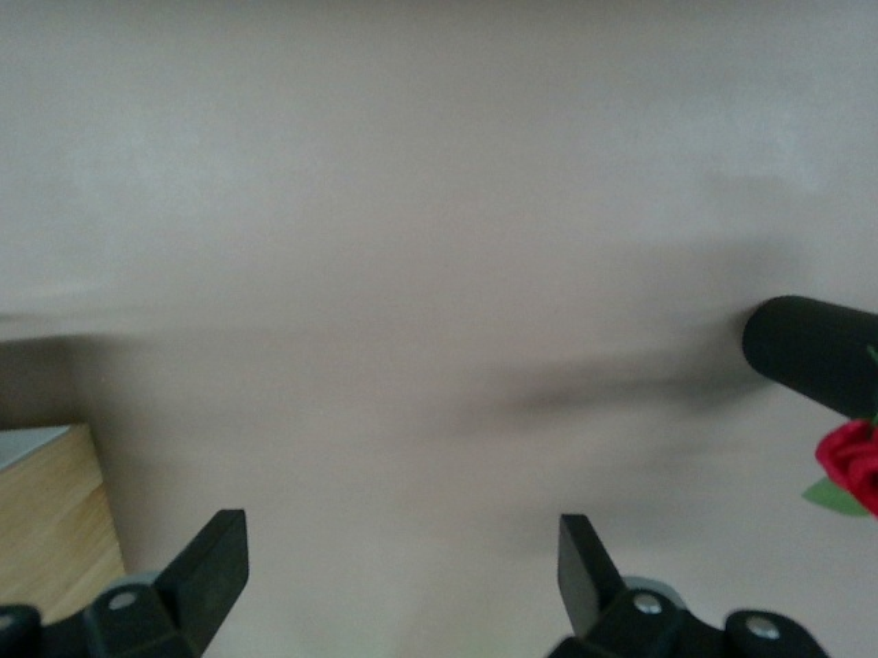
Side of the red rose at pixel (848, 448) with respect to the end effector: left or right? Answer: right
In this picture, how far from the camera is the red rose at pixel (848, 448), in m? Answer: 0.26 m
